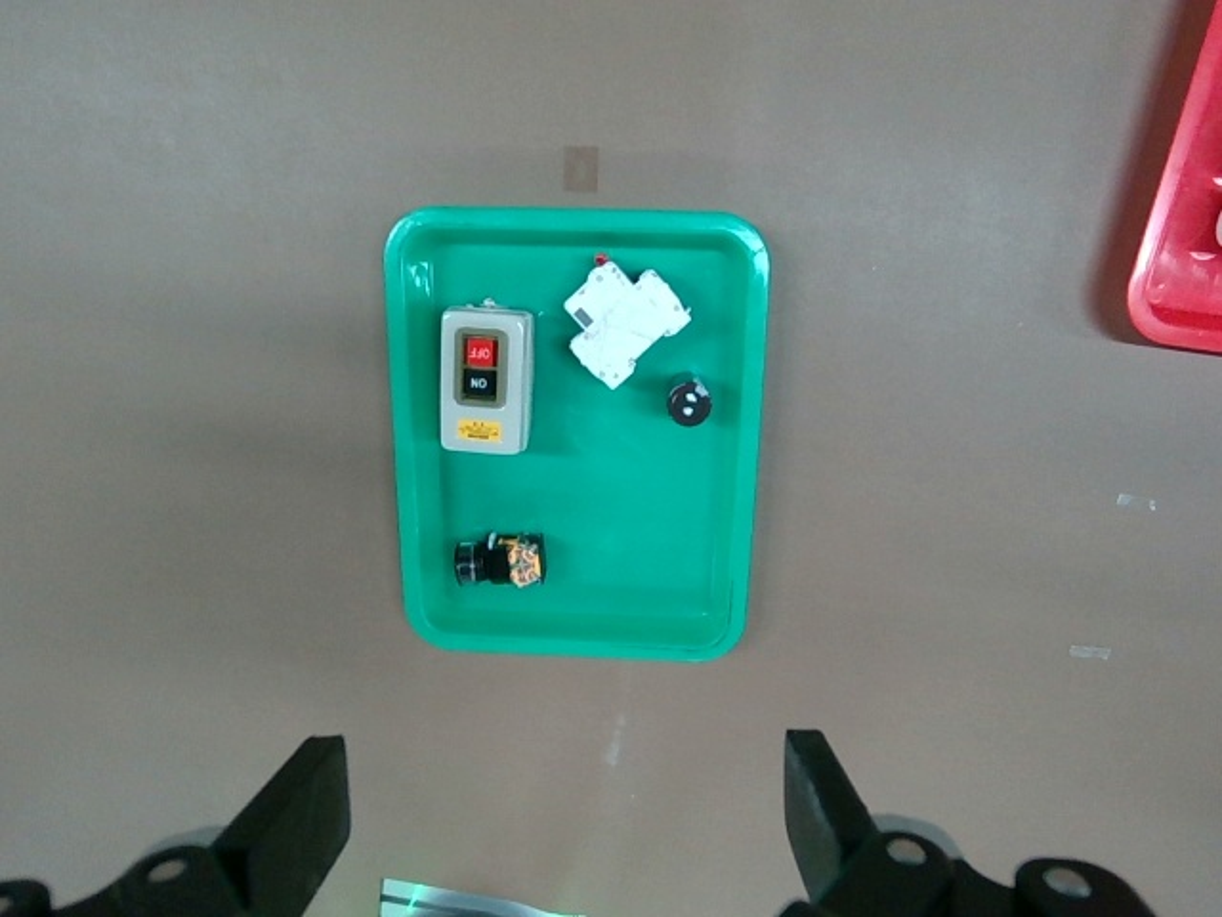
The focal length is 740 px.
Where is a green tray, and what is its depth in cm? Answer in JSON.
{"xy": [638, 501], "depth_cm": 57.2}
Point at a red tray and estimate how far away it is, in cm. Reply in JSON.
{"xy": [1177, 276], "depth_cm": 50.1}
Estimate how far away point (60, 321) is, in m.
0.56
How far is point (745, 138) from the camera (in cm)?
50.0
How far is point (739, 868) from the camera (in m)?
0.66
